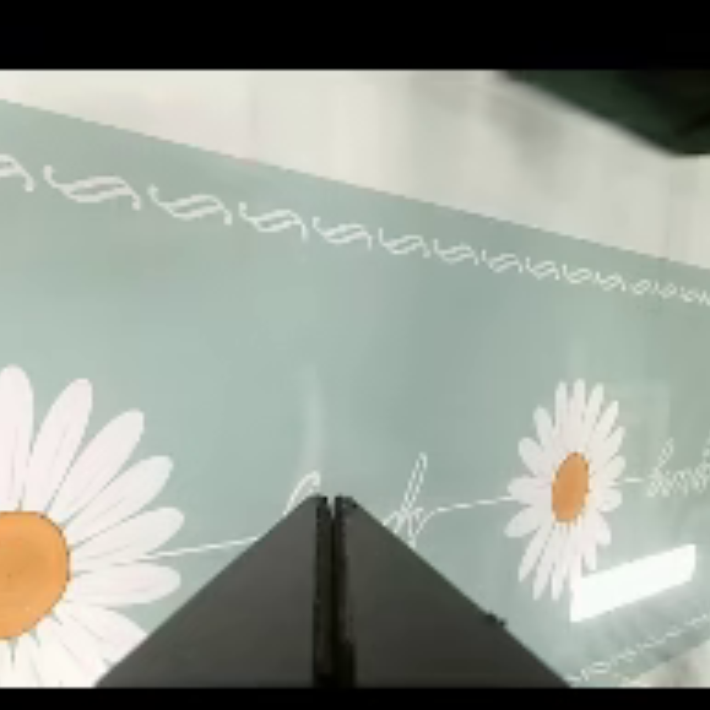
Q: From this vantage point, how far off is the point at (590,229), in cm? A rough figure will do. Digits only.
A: 46
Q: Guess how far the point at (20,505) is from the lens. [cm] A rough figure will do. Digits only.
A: 25
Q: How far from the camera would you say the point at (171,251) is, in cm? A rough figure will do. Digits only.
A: 28
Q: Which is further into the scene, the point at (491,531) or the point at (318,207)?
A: point at (491,531)
